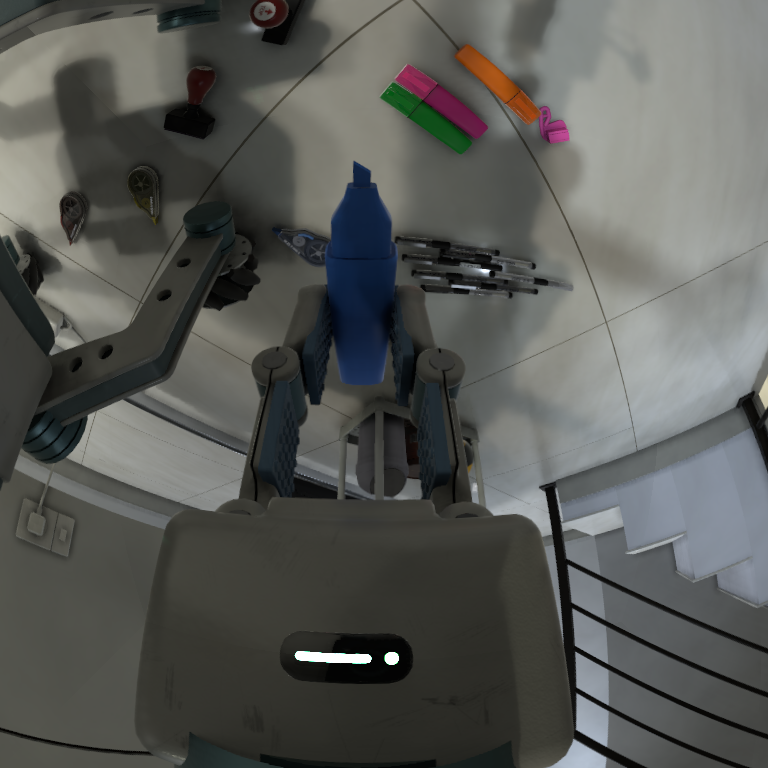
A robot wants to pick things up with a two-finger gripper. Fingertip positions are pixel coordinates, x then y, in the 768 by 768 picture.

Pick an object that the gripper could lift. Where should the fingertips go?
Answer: [[57, 205], [86, 227]]

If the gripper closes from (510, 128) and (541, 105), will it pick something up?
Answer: No

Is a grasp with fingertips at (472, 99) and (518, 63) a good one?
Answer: Yes

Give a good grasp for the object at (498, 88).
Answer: [[481, 94], [510, 68]]

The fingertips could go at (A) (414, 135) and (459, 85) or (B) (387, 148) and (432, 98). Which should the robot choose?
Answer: A

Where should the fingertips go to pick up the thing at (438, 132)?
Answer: [[414, 132], [456, 86]]

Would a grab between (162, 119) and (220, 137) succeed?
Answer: Yes

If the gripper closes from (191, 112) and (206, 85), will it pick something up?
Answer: No

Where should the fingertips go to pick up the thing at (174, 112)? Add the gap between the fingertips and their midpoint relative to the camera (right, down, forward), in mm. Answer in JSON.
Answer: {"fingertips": [[184, 95], [213, 103]], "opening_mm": 37, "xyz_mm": [-201, -309, 255]}

